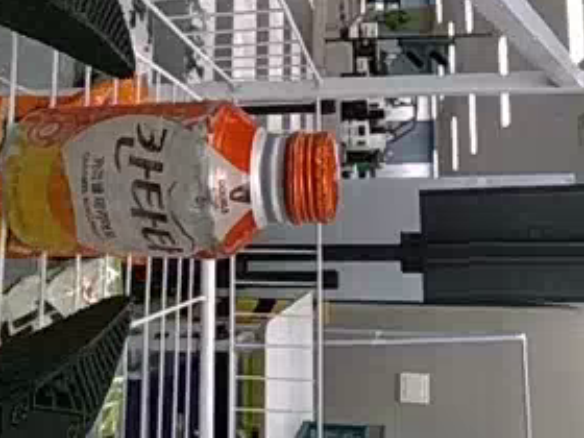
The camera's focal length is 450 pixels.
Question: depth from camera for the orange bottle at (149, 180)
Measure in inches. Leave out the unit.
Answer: 6.4

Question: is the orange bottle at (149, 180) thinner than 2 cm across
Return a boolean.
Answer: false

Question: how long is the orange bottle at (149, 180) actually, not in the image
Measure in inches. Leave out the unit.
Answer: 5.0

